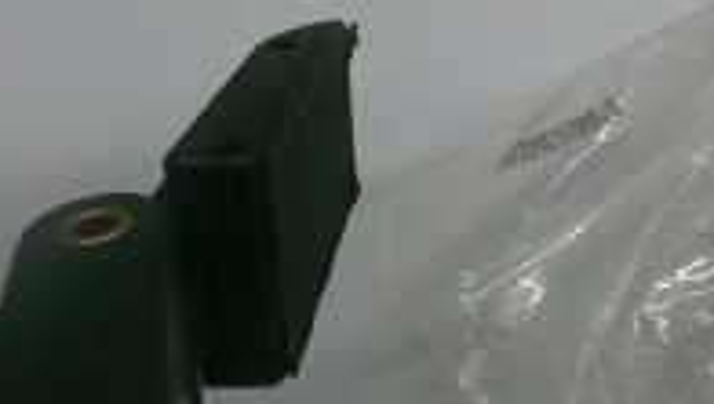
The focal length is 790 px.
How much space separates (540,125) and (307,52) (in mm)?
86

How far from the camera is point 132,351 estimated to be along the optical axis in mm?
64

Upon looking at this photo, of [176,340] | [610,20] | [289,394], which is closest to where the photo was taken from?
[176,340]

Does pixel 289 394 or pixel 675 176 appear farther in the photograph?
pixel 675 176

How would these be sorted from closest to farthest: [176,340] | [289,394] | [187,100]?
[176,340] < [289,394] < [187,100]

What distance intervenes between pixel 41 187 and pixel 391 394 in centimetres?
6.9

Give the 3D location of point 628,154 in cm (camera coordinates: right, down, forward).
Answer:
(6.1, -1.0, 17.0)

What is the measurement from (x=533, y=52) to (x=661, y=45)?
37mm

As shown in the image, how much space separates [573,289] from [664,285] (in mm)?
21

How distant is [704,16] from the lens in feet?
0.649

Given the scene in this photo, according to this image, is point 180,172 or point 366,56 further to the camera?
point 366,56

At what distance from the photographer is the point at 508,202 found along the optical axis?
0.159 metres

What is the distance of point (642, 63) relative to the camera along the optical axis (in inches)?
7.29

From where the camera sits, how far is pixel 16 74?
0.156m

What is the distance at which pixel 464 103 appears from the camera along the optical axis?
0.170 m

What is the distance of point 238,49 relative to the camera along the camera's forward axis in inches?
6.58

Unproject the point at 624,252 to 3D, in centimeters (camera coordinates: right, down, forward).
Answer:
(5.5, 1.1, 15.8)

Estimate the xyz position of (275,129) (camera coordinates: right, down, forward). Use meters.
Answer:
(-0.008, -0.007, 0.082)

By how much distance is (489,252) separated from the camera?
15.3 cm

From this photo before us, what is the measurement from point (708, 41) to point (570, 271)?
0.277 feet

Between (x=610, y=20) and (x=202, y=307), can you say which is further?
(x=610, y=20)

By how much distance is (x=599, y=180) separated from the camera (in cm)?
16.6

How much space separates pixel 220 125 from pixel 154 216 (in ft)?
0.037
